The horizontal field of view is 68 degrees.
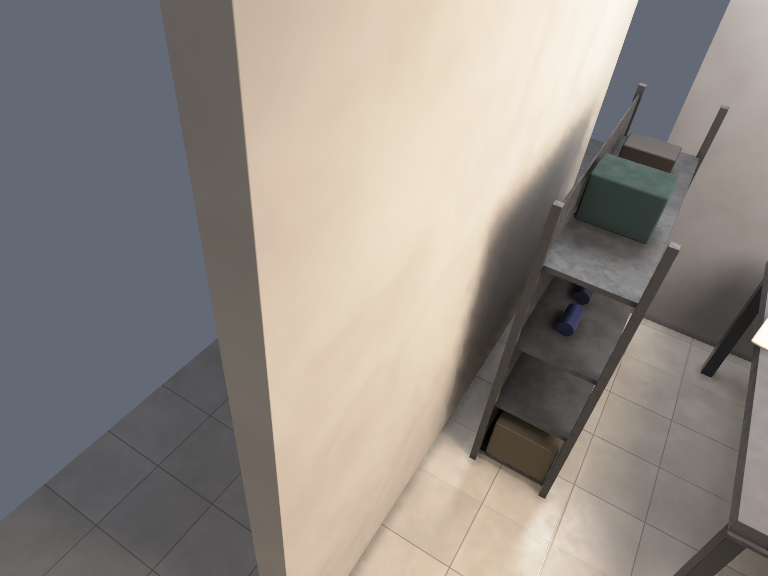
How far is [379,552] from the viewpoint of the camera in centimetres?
214.6

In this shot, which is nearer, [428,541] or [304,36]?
[304,36]

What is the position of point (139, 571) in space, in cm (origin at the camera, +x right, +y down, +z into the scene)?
(-87.6, 101.5, 203.1)

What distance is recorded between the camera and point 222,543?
212.6cm

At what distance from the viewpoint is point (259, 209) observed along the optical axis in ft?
2.26

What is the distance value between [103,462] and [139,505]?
26.8 cm

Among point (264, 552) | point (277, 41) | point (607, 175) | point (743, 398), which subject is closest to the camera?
point (277, 41)

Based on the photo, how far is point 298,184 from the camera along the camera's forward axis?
74.0 centimetres

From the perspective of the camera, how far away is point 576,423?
2022 millimetres

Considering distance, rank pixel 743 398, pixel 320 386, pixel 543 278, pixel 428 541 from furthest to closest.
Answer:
pixel 743 398, pixel 428 541, pixel 543 278, pixel 320 386

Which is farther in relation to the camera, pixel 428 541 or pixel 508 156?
pixel 428 541

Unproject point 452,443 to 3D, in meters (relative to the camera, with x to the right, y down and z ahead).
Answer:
(0.305, 0.692, 2.525)

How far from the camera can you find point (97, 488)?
2.25 m

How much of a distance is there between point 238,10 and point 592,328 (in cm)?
183.1

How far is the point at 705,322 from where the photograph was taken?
305.4cm

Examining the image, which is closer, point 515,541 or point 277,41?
point 277,41

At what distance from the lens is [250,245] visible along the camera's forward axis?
0.72 meters

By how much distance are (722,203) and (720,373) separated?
908 mm

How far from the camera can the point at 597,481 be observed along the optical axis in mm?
2441

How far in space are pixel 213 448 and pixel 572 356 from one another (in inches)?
59.77

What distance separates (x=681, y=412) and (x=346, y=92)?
2645mm

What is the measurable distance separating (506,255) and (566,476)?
1.01m

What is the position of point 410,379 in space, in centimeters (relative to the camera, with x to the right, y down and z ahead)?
(7.9, 27.3, 168.9)
